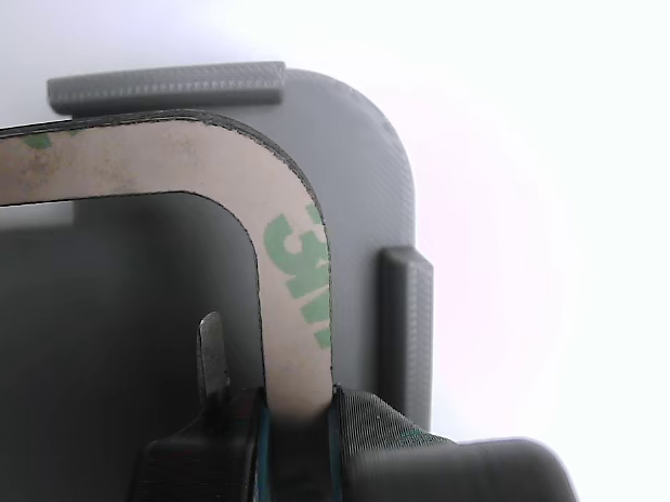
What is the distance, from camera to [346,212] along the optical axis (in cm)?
18.3

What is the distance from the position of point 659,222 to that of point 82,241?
19.6 cm

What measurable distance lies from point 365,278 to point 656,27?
15.3cm

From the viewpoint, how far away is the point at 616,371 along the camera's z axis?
25.8 cm

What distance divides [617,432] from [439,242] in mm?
105

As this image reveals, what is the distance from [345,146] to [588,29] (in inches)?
4.55

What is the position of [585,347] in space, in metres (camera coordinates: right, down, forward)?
(0.090, 0.035, 0.255)

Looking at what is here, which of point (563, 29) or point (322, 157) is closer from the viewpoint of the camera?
point (322, 157)

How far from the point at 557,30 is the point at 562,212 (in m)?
0.064

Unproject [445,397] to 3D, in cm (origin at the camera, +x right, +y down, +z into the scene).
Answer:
(3.8, 5.1, 25.3)

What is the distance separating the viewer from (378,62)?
0.234 m

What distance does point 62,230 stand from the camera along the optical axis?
18.3 cm

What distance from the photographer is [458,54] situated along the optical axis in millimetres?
236

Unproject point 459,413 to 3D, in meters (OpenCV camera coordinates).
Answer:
(0.044, 0.057, 0.254)

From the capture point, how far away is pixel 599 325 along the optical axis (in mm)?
254

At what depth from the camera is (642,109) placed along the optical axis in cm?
24.3

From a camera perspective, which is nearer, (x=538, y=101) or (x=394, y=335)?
(x=394, y=335)

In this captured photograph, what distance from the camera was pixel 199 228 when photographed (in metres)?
0.183

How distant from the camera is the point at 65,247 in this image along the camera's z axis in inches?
7.23
